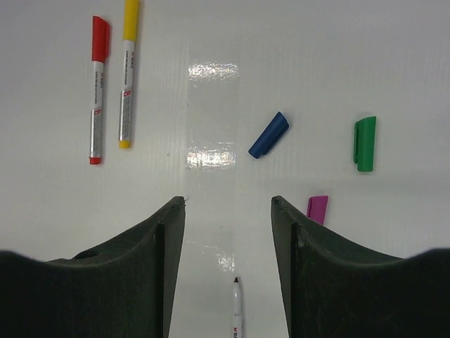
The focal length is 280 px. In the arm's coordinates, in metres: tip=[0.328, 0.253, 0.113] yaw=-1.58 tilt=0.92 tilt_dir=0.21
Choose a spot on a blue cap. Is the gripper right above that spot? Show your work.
Blue cap: at (278, 124)
Spot straight below the gripper: (259, 190)
Offset right in the picture ≈ 0.019 m
Offset up in the picture ≈ 0.054 m
Picture right, in the arm's axes = (cos(yaw), sin(yaw)) = (cos(-1.58), sin(-1.58)) = (-0.009, -1.000)
Picture up, in the arm's axes = (-sin(yaw), cos(yaw)) = (1.000, -0.009)
Move = offset right × picture right + offset up × picture up = 0.019 × (-0.009, -1.000) + 0.054 × (1.000, -0.009) = (0.054, -0.019) m
Target = tip + move = (0.328, 0.253) + (0.054, -0.019) = (0.382, 0.234) m
Distance to move = √(0.054² + (-0.019)²) = 0.057 m
Lined up (within 0.02 m)? 0.057 ≥ 0.02, so no
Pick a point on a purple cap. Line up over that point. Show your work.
Purple cap: at (318, 203)
Spot straight below the gripper: (259, 190)
Offset right in the picture ≈ 0.048 m
Offset up in the picture ≈ -0.010 m
Picture right, in the arm's axes = (cos(yaw), sin(yaw)) = (cos(-1.58), sin(-1.58)) = (-0.009, -1.000)
Picture up, in the arm's axes = (-sin(yaw), cos(yaw)) = (1.000, -0.009)
Move = offset right × picture right + offset up × picture up = 0.048 × (-0.009, -1.000) + (-0.010) × (1.000, -0.009) = (-0.010, -0.048) m
Target = tip + move = (0.328, 0.253) + (-0.010, -0.048) = (0.318, 0.205) m
Distance to move = √((-0.010)² + (-0.048)²) = 0.049 m
Already lined up (within 0.02 m)? 0.049 ≥ 0.02, so no
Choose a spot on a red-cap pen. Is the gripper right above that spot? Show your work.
Red-cap pen: at (100, 27)
Spot straight below the gripper: (259, 190)
Offset right in the picture ≈ -0.147 m
Offset up in the picture ≈ 0.156 m
Picture right, in the arm's axes = (cos(yaw), sin(yaw)) = (cos(-1.58), sin(-1.58)) = (-0.009, -1.000)
Picture up, in the arm's axes = (-sin(yaw), cos(yaw)) = (1.000, -0.009)
Move = offset right × picture right + offset up × picture up = -0.147 × (-0.009, -1.000) + 0.156 × (1.000, -0.009) = (0.157, 0.146) m
Target = tip + move = (0.328, 0.253) + (0.157, 0.146) = (0.485, 0.399) m
Distance to move = √(0.157² + 0.146²) = 0.214 m
Lined up (within 0.02 m)? 0.214 ≥ 0.02, so no
